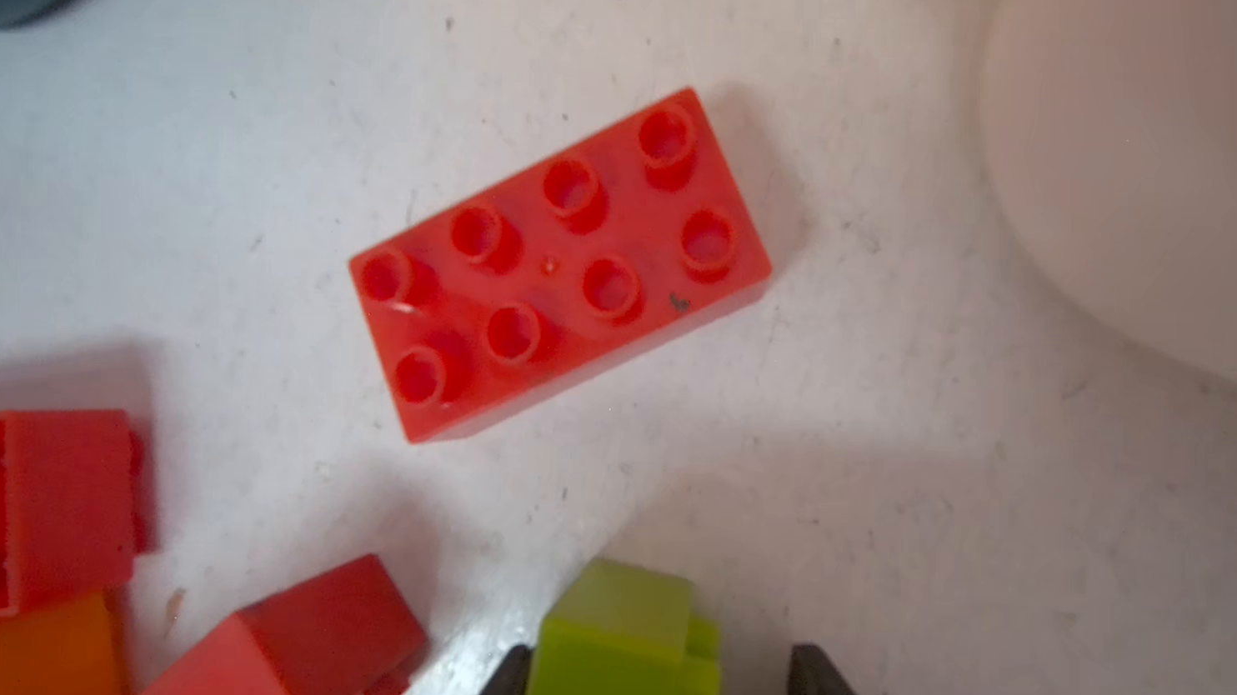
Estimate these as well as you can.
[request] Cutting away the image from the top down, is the studs-up red lego at (607, 249) gone before the green lego at (623, 687)?
[reply] yes
[request] If pixel rows were numbered from the bottom of the photo upward, which of the studs-up red lego at (607, 249) or the green lego at (623, 687) would sit on a higher-numbered row?
[reply] the studs-up red lego
